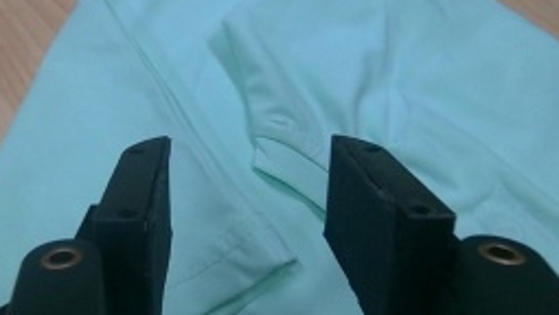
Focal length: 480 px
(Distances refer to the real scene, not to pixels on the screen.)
1. Determine the distance from the spot at pixel <75, 265> to the spot at pixel <1, 57>. Tell me briefly.
roughly 5.9 inches
2. Tell me the distance from the viewpoint to the spot at pixel <498, 95>. Answer in a sentence.
Its depth is about 7.6 inches.
3. Is it the case that the spot at pixel <251, 55> is closer to the camera than the spot at pixel <75, 265>?
no
4. How far back is the spot at pixel <1, 57> relative to the spot at pixel <415, 219>, as seen by the camera? Tell me briefly.
3.9 inches farther.
5. Depth reading at the spot at pixel <391, 217>? Tell me briefly.
About 3.0 inches from the camera.
